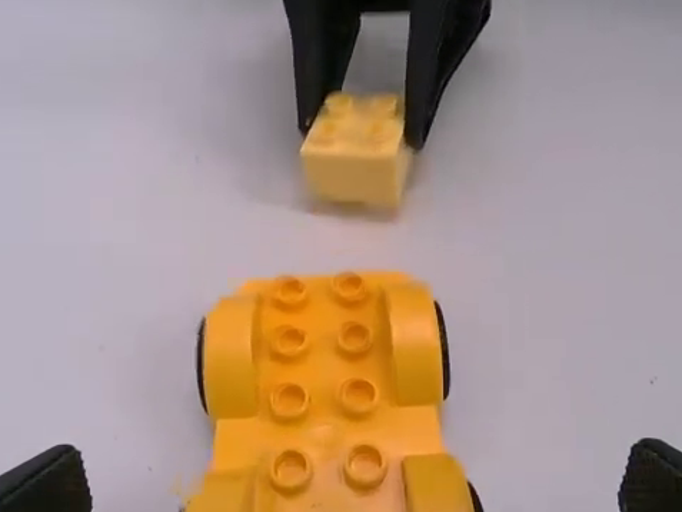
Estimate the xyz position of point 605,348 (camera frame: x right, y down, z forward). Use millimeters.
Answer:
(79, 27, 163)

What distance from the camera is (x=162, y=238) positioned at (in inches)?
7.85

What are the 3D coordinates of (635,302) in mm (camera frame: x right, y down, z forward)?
(93, 15, 173)

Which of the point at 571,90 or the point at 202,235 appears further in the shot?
the point at 571,90

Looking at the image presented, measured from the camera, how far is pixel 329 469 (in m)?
0.118

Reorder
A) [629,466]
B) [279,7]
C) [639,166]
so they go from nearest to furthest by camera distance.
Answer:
[629,466]
[639,166]
[279,7]

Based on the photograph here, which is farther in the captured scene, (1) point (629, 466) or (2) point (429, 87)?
(2) point (429, 87)

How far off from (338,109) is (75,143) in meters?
0.120

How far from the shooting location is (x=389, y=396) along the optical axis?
132mm

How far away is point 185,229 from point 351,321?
8.7 centimetres

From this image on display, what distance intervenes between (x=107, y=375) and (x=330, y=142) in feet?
0.326

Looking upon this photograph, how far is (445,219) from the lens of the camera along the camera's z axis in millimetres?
201

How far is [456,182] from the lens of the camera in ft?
0.702

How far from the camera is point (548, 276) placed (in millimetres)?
181

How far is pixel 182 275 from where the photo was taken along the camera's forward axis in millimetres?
187

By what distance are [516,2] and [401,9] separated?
112mm

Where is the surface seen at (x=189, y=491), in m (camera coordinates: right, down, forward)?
(-0.038, 0.059, 0.140)

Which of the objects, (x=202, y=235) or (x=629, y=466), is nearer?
(x=629, y=466)

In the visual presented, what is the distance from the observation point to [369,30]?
0.295 metres

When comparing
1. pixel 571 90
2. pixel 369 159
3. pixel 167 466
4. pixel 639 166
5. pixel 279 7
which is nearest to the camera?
pixel 167 466

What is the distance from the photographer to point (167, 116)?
0.818 feet

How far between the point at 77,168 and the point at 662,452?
0.222 m

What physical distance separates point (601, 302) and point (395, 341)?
82mm
